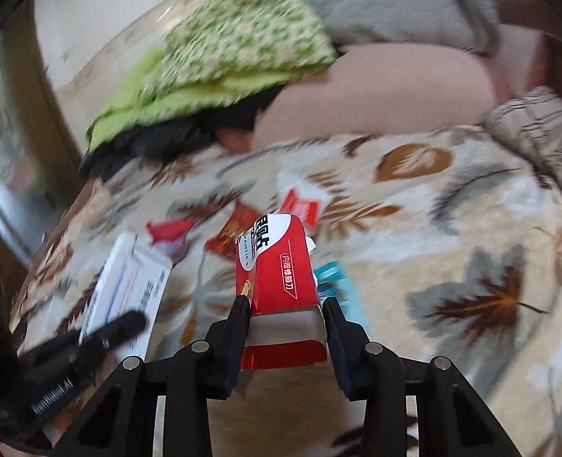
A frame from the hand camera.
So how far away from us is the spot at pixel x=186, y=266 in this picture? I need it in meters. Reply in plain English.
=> The camera sees the spot at pixel x=186, y=266 at a depth of 0.252 m.
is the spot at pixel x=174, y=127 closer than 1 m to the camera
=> yes
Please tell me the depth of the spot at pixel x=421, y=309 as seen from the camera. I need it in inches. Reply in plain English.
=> In this image, the depth of the spot at pixel x=421, y=309 is roughly 6.1 in.
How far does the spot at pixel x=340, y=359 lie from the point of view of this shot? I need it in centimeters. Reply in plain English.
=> The camera is separated from the spot at pixel x=340, y=359 by 7.5 cm.
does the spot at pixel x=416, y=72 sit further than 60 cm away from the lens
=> no
